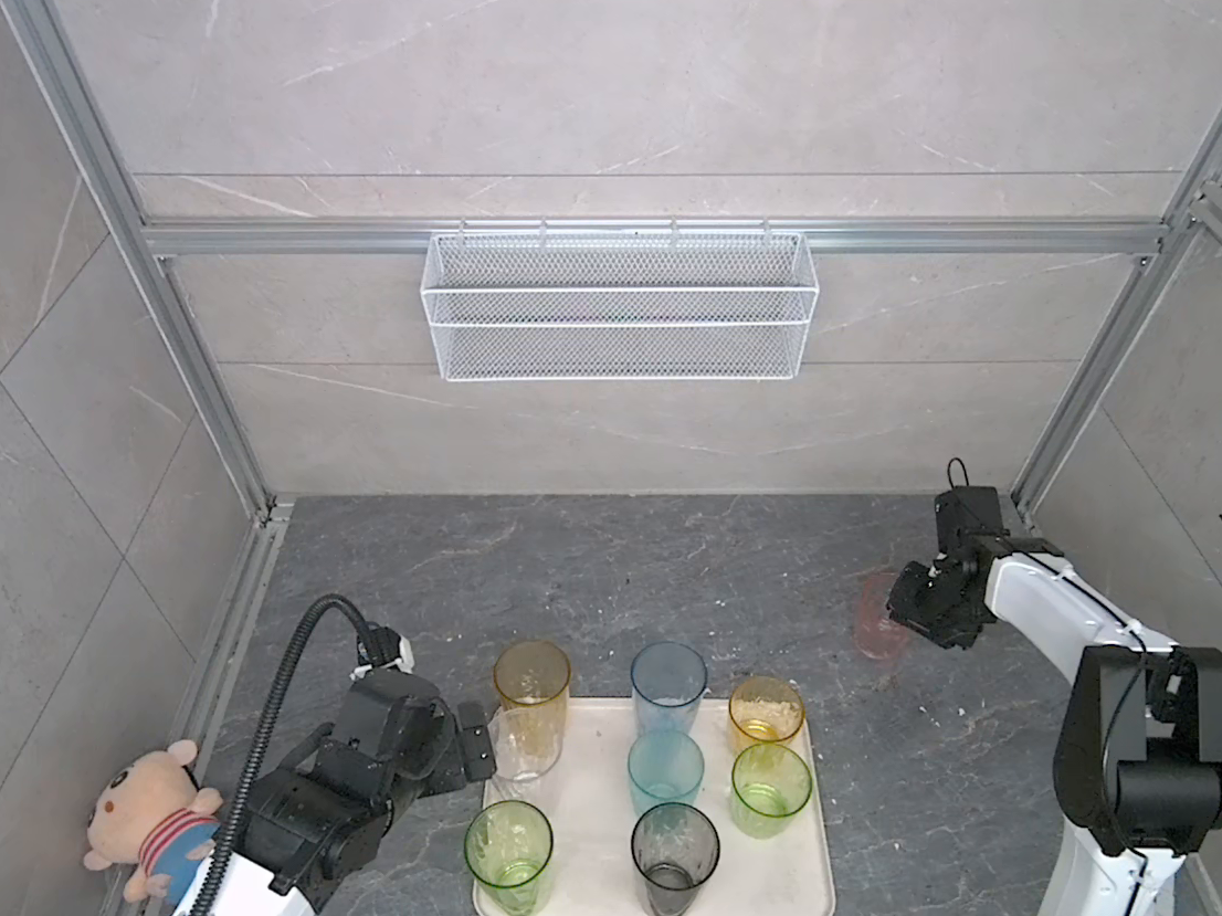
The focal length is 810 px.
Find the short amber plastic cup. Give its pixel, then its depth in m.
(764, 712), 0.971 m
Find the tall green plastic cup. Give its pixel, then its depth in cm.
(508, 857), 85.1 cm
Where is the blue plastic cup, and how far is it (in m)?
(670, 676), 0.905 m
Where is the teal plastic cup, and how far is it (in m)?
(663, 765), 0.917 m
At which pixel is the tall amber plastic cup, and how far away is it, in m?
(532, 704), 0.852 m
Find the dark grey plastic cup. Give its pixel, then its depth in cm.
(676, 849), 71.9 cm
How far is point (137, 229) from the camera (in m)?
0.914
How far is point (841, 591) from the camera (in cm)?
112.8
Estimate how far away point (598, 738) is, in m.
0.974
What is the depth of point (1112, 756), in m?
0.533
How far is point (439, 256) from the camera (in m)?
0.932
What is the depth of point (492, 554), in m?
1.169
